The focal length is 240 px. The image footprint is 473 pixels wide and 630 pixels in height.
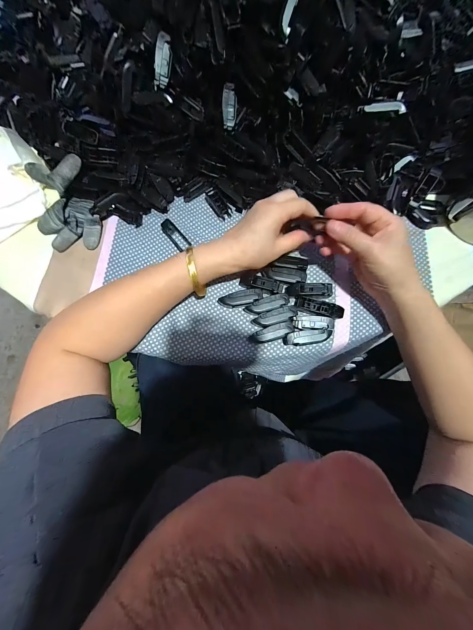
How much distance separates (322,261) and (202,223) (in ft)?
0.57

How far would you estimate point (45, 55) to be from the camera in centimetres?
31.1

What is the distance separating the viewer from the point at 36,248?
42.2 centimetres

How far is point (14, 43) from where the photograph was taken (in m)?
0.36

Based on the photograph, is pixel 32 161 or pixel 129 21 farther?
pixel 32 161

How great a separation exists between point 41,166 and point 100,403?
35.1 centimetres

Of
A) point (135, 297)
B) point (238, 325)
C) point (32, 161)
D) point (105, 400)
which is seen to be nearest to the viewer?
point (105, 400)

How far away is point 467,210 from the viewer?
0.30 m

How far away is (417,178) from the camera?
12.25 inches

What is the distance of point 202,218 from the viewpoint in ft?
1.12

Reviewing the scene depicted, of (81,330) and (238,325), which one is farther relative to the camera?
(238,325)

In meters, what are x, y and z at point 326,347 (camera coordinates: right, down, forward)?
(0.112, 0.041, 0.298)

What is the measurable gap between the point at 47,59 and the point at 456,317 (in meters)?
1.25

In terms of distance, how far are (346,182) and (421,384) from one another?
266 mm

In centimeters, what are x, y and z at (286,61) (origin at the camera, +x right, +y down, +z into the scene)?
(5.1, -25.7, 24.2)

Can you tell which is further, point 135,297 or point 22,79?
point 22,79

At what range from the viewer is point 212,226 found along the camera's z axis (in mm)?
336

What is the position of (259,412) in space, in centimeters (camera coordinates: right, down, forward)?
(4.4, 18.2, 44.3)

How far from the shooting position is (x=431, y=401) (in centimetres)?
27.4

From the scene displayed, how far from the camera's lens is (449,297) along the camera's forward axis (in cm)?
31.2

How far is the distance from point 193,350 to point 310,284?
16.8 cm

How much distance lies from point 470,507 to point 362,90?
1.480ft

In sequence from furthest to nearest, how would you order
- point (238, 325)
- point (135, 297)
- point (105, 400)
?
point (238, 325) → point (135, 297) → point (105, 400)
